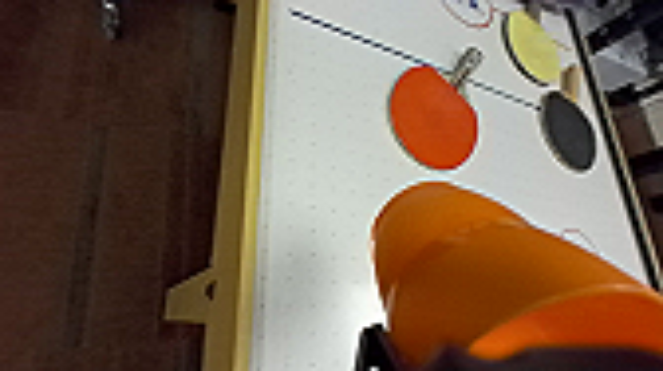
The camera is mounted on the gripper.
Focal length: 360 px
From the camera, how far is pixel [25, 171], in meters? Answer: 0.913 m
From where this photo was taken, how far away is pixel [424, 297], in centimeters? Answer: 10.8 cm
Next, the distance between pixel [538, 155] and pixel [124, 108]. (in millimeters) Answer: 1095 mm
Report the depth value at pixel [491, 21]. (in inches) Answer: 27.0 in
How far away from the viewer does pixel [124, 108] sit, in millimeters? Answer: 1074 mm
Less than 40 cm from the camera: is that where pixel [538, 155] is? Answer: no
